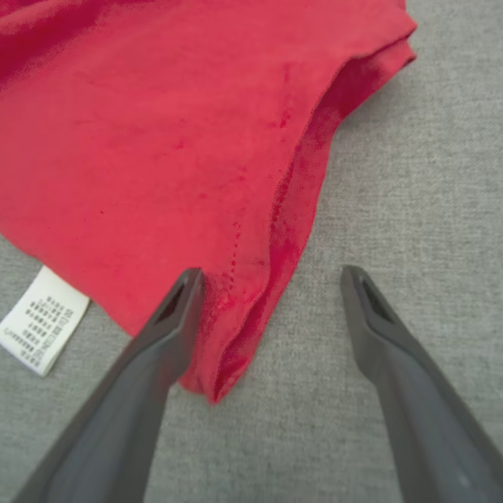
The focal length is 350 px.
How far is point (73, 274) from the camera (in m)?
0.121
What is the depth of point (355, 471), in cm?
8.6
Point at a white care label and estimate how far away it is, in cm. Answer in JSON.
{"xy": [33, 330], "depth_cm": 11.8}
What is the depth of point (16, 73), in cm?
16.8
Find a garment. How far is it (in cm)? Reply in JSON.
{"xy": [124, 123], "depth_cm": 13.8}
